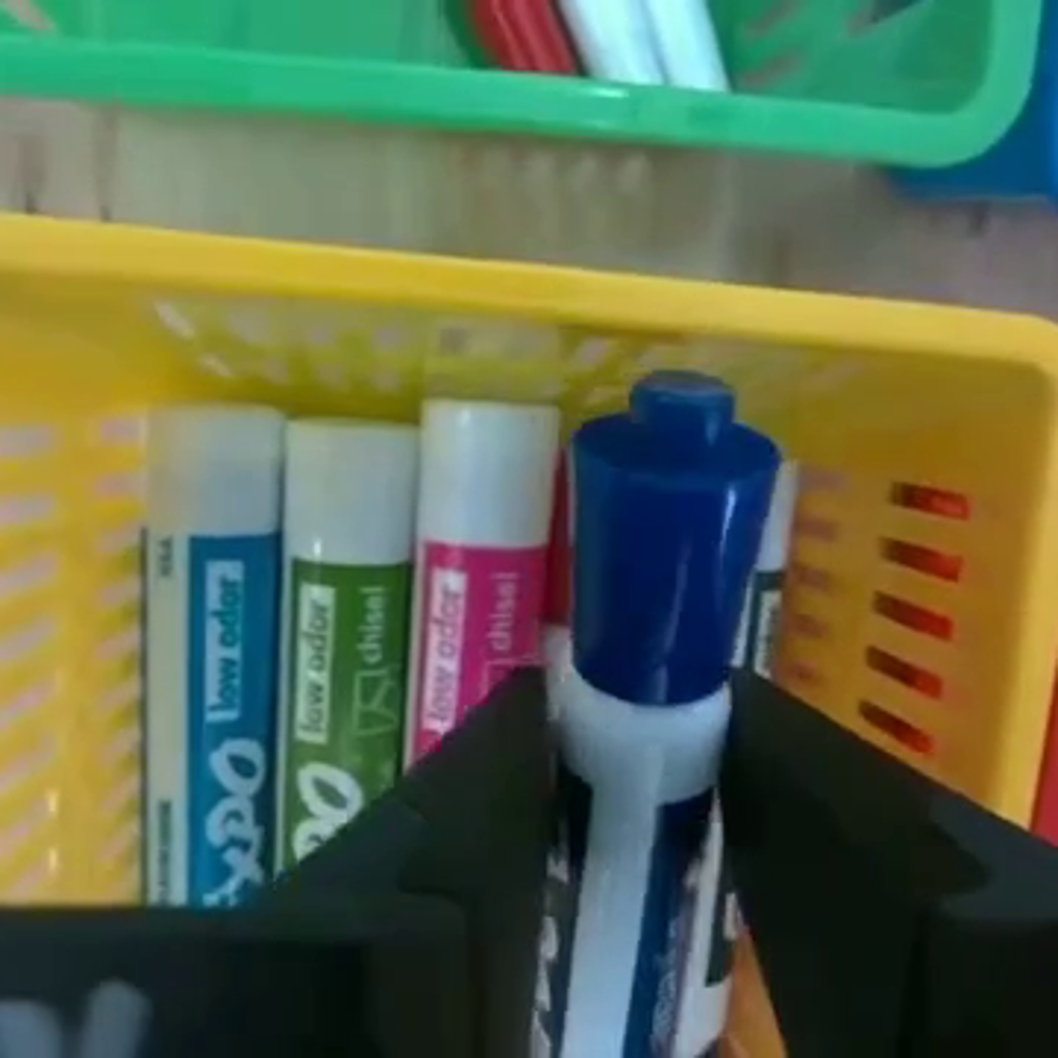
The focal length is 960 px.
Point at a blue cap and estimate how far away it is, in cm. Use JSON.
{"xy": [674, 468], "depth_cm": 7.7}
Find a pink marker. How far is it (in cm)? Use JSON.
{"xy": [486, 480], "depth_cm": 11.8}
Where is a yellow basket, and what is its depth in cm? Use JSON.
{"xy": [48, 324], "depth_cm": 9.2}
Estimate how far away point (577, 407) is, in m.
0.122
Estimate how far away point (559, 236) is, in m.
0.137
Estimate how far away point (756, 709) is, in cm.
9.2
